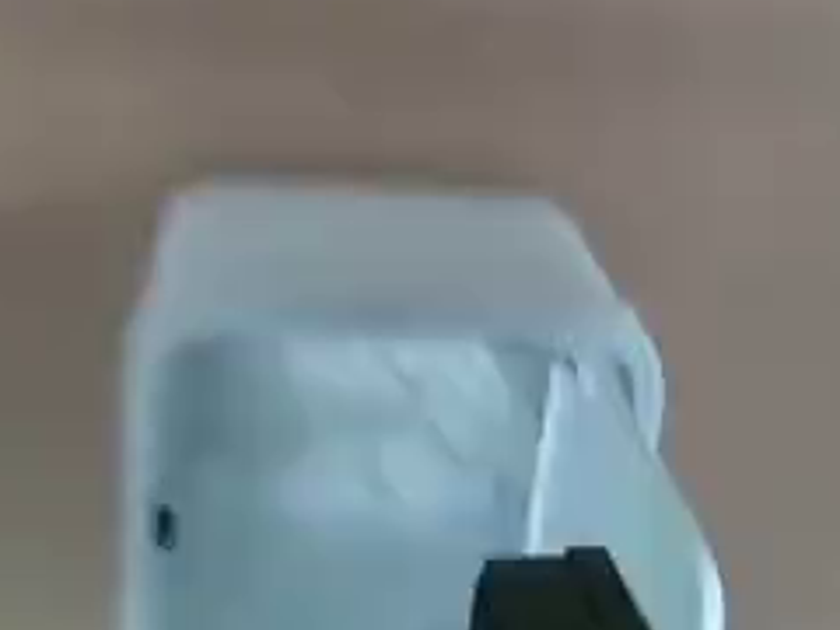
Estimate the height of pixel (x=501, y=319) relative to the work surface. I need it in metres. 0.116 metres.
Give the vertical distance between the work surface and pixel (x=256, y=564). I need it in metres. 0.033 metres.
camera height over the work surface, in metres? 0.448 metres.
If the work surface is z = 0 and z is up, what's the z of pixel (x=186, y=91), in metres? 0.000 metres.
